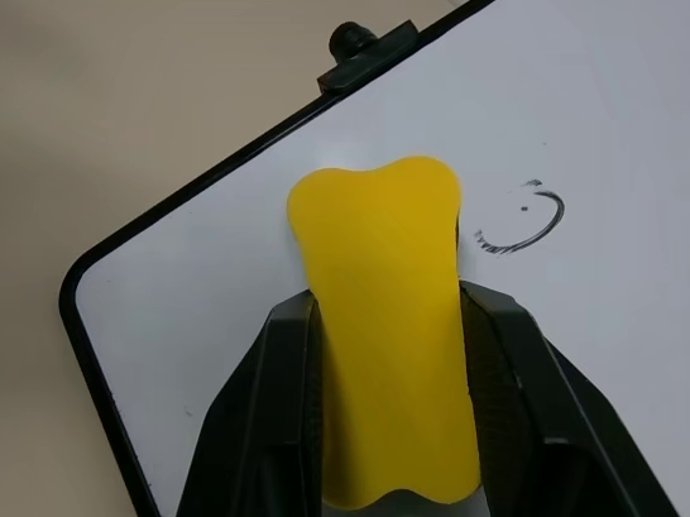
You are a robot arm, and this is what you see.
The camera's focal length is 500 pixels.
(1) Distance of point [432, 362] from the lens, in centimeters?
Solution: Estimated at 9.0 cm.
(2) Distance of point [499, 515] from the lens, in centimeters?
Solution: Estimated at 7.4 cm.
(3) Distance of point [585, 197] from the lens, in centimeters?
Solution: Estimated at 11.9 cm.
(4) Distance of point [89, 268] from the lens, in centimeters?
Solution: Estimated at 13.2 cm.
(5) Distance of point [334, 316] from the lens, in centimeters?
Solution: Estimated at 9.4 cm.
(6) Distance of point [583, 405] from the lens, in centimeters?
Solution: Estimated at 6.5 cm.
